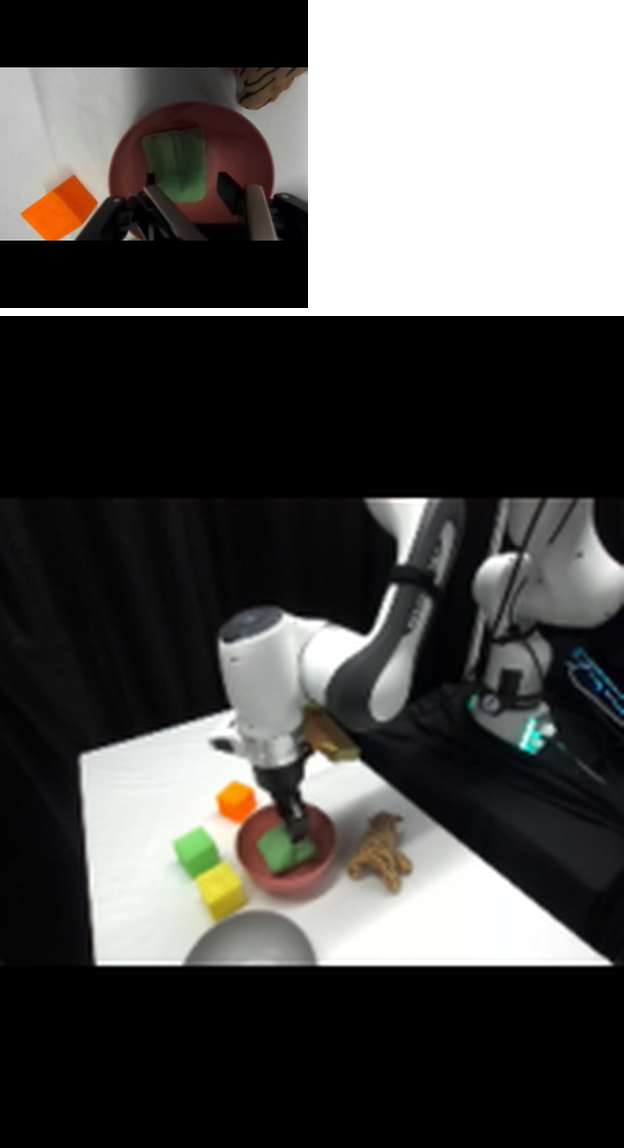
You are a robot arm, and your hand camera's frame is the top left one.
Operator: In the real world, how wide is the orange block located at column 61, row 209 (inches)? Round it.
Robot: 2 in
Operator: Checking: how far is the orange block located at column 61, row 209 from the green triangle located at column 176, row 165?
Options: 3 in | 6 in | 2 in | 11 in
Robot: 6 in
